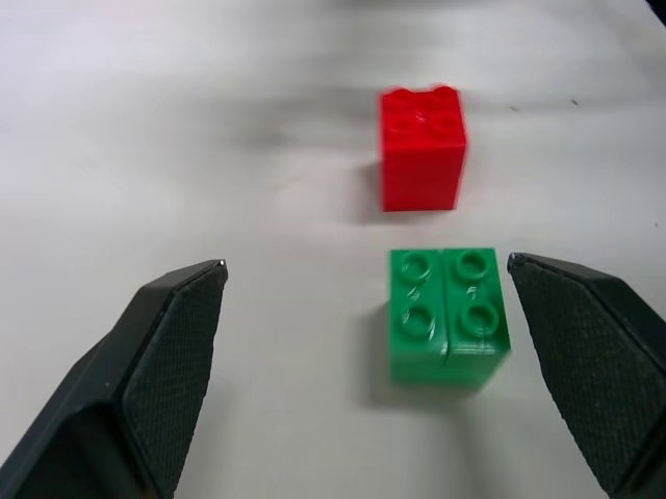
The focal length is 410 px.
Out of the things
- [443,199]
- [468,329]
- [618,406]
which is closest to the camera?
[618,406]

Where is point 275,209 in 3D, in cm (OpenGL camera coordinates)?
(-2.4, 1.8, -17.3)

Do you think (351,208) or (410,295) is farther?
(351,208)

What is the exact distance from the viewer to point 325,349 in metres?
0.138

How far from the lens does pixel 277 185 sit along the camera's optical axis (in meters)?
0.179

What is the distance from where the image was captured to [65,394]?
0.057 metres

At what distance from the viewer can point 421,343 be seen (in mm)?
108

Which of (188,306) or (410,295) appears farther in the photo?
(410,295)

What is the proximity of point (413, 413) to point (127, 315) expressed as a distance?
0.091 m

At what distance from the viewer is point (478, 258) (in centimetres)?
11.7

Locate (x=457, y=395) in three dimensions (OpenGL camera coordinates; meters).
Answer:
(0.039, -0.045, -0.127)

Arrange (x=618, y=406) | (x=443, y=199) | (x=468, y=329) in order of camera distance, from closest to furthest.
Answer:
(x=618, y=406) → (x=468, y=329) → (x=443, y=199)

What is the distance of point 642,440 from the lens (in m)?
0.061

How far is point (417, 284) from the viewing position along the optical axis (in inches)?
4.57

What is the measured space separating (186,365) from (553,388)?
0.073 m

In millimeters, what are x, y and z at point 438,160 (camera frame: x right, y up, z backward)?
(37, 32, -145)

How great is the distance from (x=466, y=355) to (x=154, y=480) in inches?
3.03

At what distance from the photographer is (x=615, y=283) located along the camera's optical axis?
2.87 inches

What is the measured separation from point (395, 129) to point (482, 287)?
0.064 metres

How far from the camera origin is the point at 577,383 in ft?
0.248

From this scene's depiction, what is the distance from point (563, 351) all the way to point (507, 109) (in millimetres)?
144
